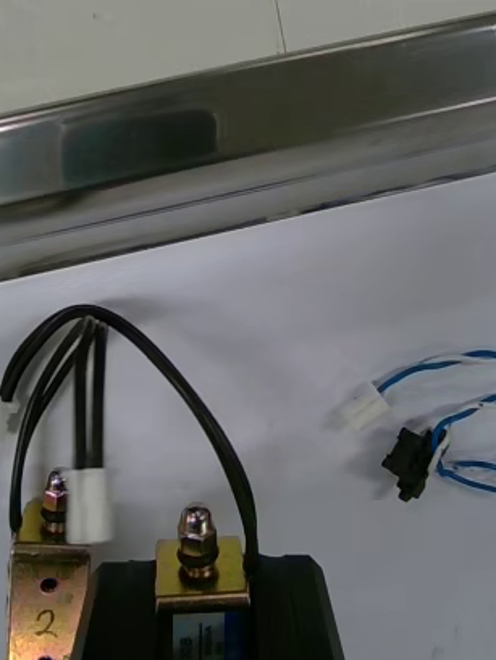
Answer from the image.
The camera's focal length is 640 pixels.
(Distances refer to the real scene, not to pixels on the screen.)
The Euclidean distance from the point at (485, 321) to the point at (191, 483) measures 65 mm.
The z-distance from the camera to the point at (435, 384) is 129 mm.
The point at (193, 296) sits 116 mm from the camera.
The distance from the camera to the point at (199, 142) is 83 mm.
